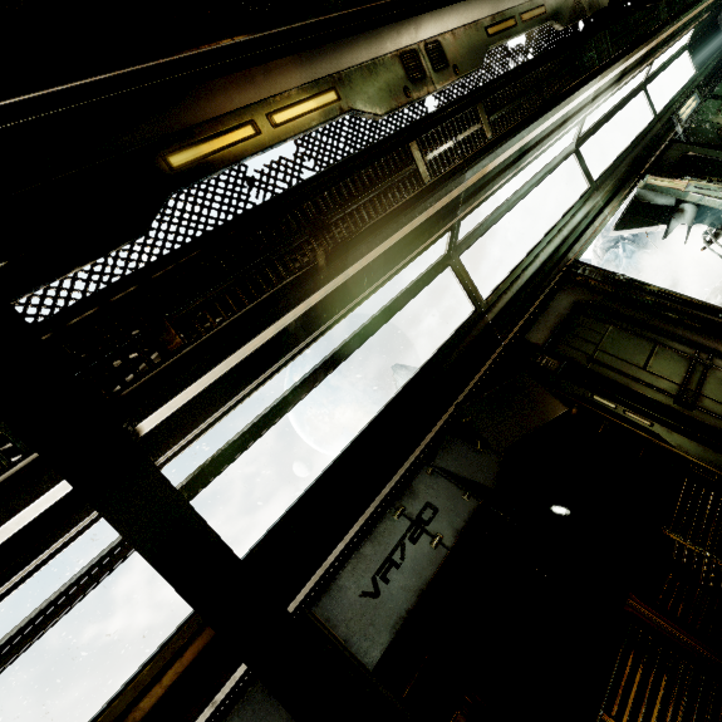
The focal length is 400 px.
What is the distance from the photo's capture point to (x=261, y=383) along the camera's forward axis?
2789mm

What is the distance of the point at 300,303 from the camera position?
8.89ft

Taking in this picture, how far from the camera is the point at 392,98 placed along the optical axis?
3.17 m

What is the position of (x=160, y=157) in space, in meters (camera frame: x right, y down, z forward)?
(-1.07, -1.08, 2.12)

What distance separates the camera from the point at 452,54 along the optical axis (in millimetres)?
3646

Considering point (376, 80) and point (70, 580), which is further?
point (376, 80)

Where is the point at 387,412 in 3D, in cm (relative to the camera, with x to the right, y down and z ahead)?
(24, 47, 369)

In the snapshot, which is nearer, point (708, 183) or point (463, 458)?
point (463, 458)

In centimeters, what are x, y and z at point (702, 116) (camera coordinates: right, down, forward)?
(766, -549, 937)

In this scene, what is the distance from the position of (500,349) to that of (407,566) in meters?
2.62

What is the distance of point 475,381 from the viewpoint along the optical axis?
438 cm

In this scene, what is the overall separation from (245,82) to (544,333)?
13.3 feet

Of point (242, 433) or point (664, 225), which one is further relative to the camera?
point (664, 225)

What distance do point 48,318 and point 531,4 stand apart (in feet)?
18.5

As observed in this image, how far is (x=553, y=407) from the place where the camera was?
4139mm

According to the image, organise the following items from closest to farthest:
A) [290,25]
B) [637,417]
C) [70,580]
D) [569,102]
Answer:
[70,580] → [290,25] → [637,417] → [569,102]

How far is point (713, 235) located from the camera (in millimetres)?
7352

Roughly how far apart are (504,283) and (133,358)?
4.15 metres

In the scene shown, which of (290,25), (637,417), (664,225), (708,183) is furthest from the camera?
(664,225)

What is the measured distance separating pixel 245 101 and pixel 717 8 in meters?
15.1

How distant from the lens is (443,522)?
11.2ft

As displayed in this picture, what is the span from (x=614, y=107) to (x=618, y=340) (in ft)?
16.1

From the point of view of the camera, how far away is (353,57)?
2912mm
